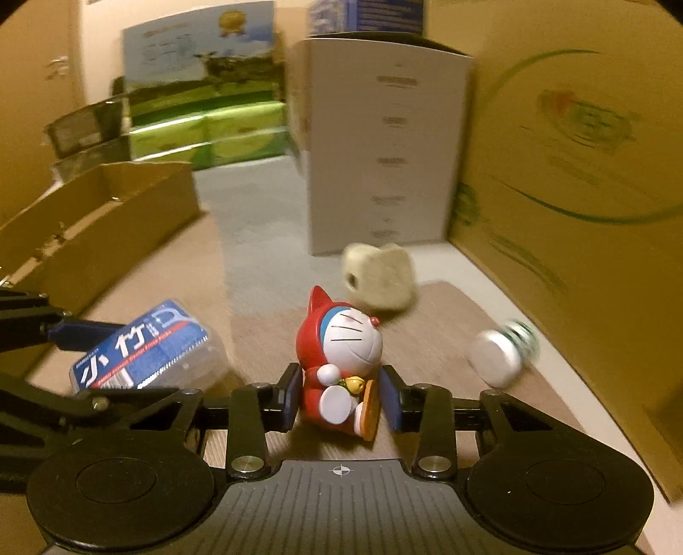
<question>The red cat figurine stays put; if you carried the large carton at (86, 234) there, would you move it right or left across the image? Format: JSON</question>
<answer>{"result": "right"}</answer>
<question>Is the 2cm finger gap too small to fit the red cat figurine? Format: JSON</question>
<answer>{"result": true}</answer>
<question>Imagine someone sliding the large carton at (86, 234) over to the cardboard box at (380, 116). Right or left, in the image? Format: JSON</question>
<answer>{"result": "right"}</answer>
